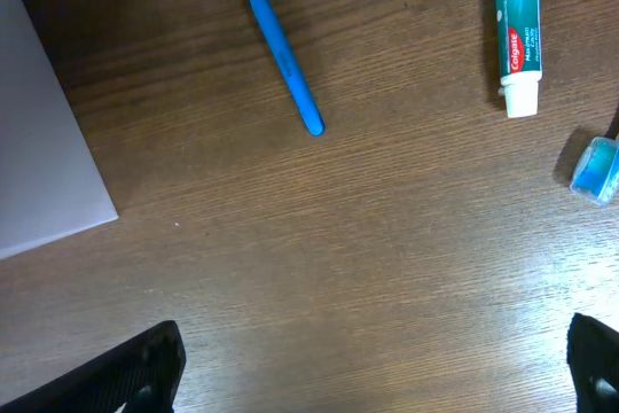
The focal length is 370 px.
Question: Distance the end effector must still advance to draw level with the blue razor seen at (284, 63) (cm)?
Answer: I'd say 16.7 centimetres.

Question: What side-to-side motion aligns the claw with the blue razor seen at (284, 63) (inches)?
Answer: From here, 1.9 inches to the left.

